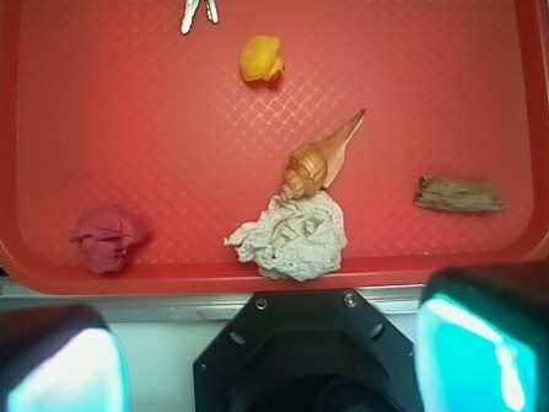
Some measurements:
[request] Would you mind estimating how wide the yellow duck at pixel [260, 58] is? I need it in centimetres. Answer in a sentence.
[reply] The yellow duck at pixel [260, 58] has a width of 2.8 cm.
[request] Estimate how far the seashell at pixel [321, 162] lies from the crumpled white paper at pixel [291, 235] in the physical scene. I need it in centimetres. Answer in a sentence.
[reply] As the crow flies, the crumpled white paper at pixel [291, 235] to the seashell at pixel [321, 162] is 5.3 cm.
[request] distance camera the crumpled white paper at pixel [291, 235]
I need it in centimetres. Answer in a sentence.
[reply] From where the picture was taken, the crumpled white paper at pixel [291, 235] is about 24.6 cm away.
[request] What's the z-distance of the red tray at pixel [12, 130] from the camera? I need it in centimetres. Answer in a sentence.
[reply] The picture puts the red tray at pixel [12, 130] at a depth of 27.6 cm.
